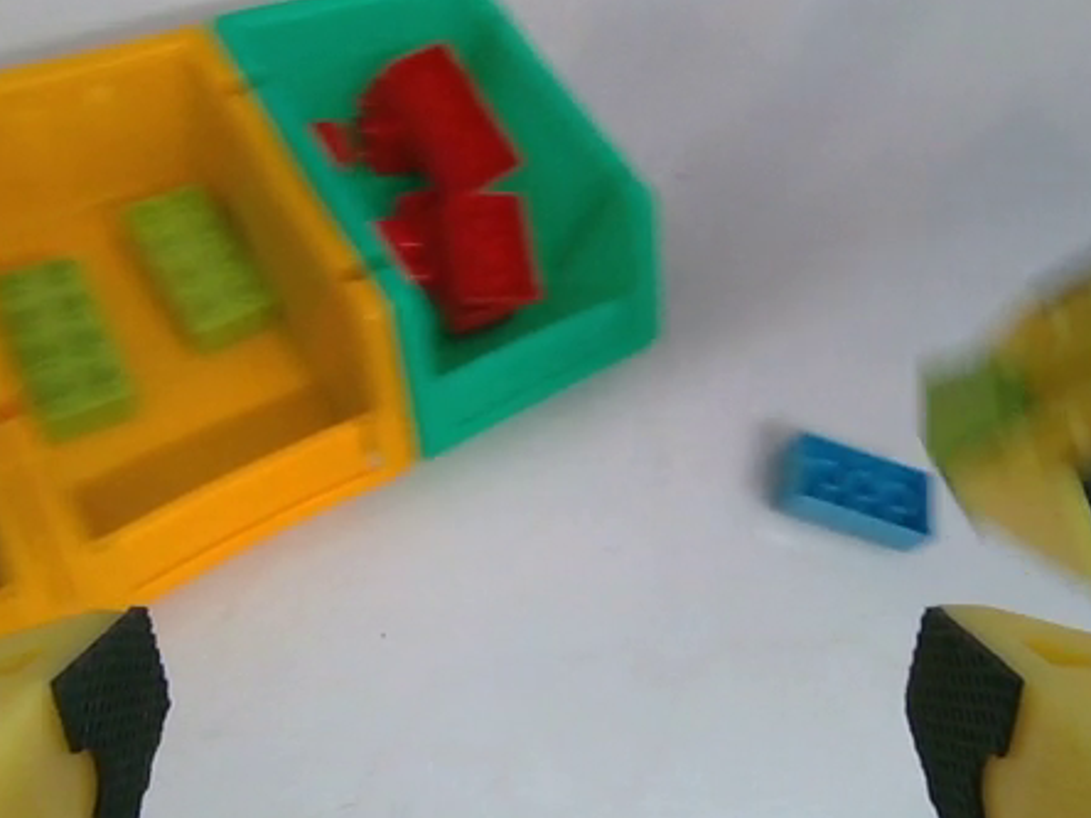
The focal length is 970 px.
Q: If paper is unrolled rightward across the image from beyond both, which of the lime brick at 52,323 or the blue brick at 834,485 vanishes under it first?
(a) the blue brick
(b) the lime brick
A: (b) the lime brick
Q: Would pushing the blue brick at 834,485 to the right, as seen from the camera, move it toward the lime brick at 52,323?
(a) no
(b) yes
A: (a) no
